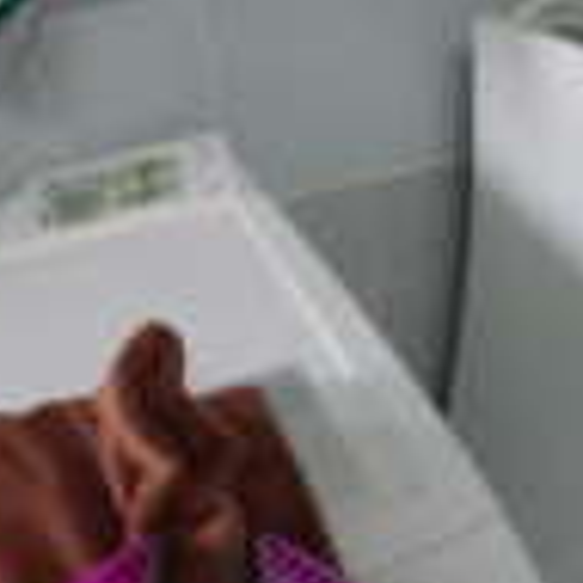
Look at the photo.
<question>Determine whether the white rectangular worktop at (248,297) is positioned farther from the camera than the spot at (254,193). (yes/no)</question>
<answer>no</answer>
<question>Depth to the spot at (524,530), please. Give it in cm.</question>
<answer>74.2 cm</answer>
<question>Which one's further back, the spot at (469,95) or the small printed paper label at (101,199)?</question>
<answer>the spot at (469,95)</answer>
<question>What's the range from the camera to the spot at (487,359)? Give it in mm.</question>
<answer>793 mm</answer>
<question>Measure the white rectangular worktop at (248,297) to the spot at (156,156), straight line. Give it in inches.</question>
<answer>11.0 in</answer>
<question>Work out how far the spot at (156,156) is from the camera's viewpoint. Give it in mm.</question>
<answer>567 mm</answer>
